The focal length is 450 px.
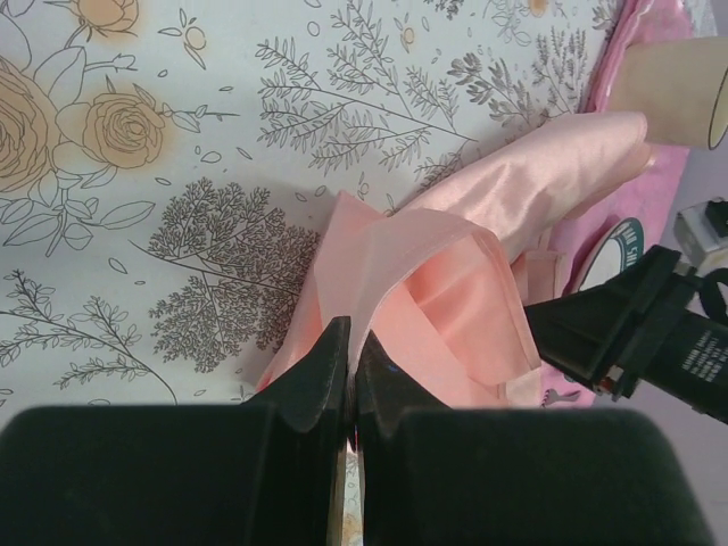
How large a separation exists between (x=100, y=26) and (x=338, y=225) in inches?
4.93

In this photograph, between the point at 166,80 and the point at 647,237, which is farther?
the point at 647,237

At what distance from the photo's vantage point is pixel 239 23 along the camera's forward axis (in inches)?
6.89

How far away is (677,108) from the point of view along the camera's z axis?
14.09 inches

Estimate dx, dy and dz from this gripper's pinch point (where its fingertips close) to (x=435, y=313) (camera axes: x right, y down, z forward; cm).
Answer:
(5.2, 0.5, 13.3)

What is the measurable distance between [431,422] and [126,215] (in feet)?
0.551

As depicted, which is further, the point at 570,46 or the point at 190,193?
the point at 570,46

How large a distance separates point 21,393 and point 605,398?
0.737 m

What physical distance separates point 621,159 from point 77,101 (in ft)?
1.039

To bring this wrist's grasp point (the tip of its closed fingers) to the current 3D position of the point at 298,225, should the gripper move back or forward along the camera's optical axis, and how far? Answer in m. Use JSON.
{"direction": "forward", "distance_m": 0.074}

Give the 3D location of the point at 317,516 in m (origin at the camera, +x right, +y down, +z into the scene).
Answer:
(-0.005, 0.034, 0.064)

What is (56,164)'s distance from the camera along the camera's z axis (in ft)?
0.490

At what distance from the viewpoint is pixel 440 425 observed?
3.3 centimetres

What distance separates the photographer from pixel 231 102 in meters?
0.182

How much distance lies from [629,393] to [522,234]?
0.408 ft

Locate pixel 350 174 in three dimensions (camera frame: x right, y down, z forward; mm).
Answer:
(-2, -54, 236)

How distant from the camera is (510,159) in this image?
280 mm

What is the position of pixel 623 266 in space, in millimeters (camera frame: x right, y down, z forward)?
(338, -13, 556)

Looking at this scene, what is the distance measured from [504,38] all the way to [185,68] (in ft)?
0.701

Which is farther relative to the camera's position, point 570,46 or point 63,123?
point 570,46

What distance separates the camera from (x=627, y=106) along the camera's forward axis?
0.386 meters

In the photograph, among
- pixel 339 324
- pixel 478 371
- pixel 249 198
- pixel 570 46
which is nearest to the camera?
pixel 339 324

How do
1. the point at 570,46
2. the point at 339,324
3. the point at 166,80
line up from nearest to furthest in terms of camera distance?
the point at 339,324 → the point at 166,80 → the point at 570,46

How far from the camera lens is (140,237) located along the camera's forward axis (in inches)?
6.87

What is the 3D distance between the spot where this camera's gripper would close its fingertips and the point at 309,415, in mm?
77

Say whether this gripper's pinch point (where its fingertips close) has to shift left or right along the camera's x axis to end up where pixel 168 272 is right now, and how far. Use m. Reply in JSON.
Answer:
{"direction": "left", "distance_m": 0.077}

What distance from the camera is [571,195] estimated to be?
0.306m
